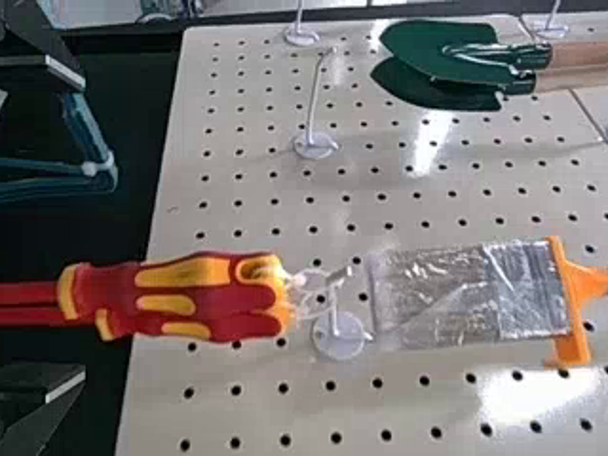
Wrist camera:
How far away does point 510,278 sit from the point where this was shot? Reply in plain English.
The depth of point 510,278 is 19.3 cm.

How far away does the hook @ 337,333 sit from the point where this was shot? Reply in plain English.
The depth of the hook @ 337,333 is 26.7 cm.

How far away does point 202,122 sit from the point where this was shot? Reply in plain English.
The depth of point 202,122 is 38.7 cm.

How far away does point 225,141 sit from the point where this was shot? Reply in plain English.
The depth of point 225,141 is 37.3 cm.

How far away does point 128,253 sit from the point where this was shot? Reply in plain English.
The depth of point 128,253 is 33.6 cm.

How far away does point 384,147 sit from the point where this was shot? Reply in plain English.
The depth of point 384,147 is 37.4 cm.

